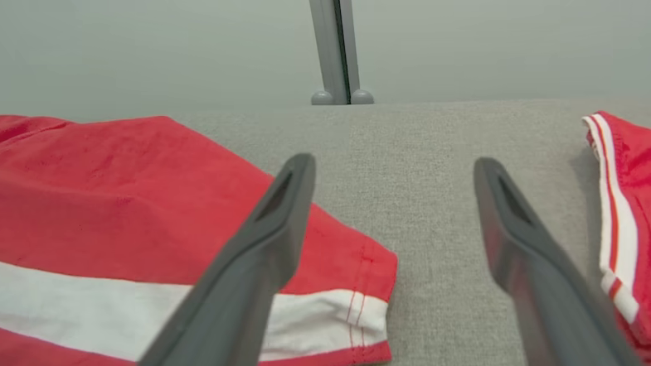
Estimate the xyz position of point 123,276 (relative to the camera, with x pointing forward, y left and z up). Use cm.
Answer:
(22.0, 9.8, -4.5)

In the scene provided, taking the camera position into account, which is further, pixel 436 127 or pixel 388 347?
pixel 436 127

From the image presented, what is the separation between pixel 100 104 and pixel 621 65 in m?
0.913

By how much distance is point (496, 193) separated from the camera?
0.085 meters

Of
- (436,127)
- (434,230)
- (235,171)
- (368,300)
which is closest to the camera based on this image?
(368,300)

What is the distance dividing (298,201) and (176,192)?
16.9 centimetres

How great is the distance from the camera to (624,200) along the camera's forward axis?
202 millimetres

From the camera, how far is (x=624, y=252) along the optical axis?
174 millimetres

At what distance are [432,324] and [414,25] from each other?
51.2 centimetres

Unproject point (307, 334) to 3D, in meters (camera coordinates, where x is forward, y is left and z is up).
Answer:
(0.187, 0.007, -0.066)

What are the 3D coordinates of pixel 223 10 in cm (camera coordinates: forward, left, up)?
(64.5, 15.9, 27.2)

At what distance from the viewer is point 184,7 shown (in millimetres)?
656

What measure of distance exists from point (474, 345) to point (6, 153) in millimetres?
277

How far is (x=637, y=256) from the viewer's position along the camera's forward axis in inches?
6.70

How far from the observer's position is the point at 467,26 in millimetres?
573

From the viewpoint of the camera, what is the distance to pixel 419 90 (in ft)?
2.162

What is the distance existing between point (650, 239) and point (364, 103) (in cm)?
55.4

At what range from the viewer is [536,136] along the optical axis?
305 mm

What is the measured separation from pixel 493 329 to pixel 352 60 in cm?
54.3

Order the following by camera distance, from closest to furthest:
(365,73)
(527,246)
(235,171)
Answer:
(527,246), (235,171), (365,73)

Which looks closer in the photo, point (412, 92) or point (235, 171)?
point (235, 171)

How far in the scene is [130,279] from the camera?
220 millimetres
